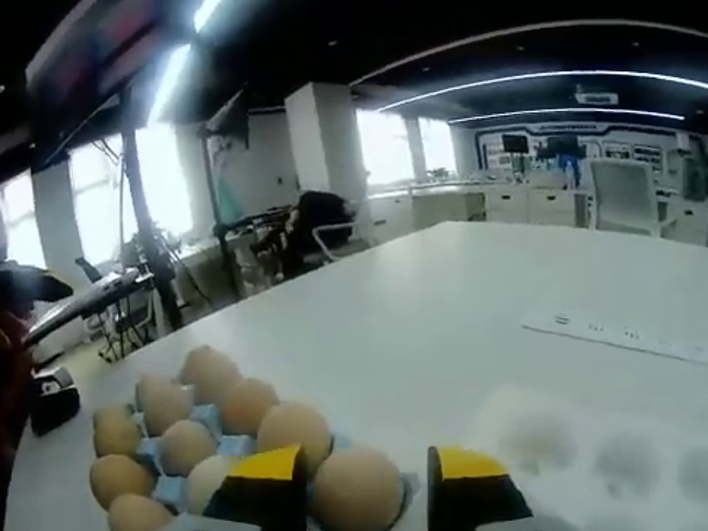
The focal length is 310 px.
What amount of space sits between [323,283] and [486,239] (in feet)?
1.276

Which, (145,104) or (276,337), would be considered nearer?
(276,337)

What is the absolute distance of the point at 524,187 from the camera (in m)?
2.130

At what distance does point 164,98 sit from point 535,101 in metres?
6.372

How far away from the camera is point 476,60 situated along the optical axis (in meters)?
3.429

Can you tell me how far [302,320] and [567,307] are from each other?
0.334 meters

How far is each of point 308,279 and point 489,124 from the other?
21.877 ft

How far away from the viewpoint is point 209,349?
245mm

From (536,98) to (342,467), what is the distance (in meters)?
6.893

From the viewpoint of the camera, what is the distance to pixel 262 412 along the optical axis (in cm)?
15.9

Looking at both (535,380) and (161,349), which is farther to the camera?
(161,349)

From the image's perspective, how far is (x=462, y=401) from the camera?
7.68 inches

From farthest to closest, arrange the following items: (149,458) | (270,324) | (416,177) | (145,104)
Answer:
(416,177) → (145,104) → (270,324) → (149,458)

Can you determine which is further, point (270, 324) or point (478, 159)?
point (478, 159)

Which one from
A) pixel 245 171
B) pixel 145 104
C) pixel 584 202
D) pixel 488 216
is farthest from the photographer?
pixel 245 171

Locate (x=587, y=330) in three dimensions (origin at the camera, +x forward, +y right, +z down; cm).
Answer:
(23.8, 23.4, 5.7)

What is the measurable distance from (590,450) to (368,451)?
0.112 meters

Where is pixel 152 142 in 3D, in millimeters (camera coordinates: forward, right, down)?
(3438, -2836, -1846)

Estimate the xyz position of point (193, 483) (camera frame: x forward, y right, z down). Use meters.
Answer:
(0.104, -0.079, 0.100)

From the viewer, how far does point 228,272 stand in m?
1.726

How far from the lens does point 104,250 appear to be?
10.255ft

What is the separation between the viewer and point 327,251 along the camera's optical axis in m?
1.965

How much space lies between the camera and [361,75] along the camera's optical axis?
3966mm
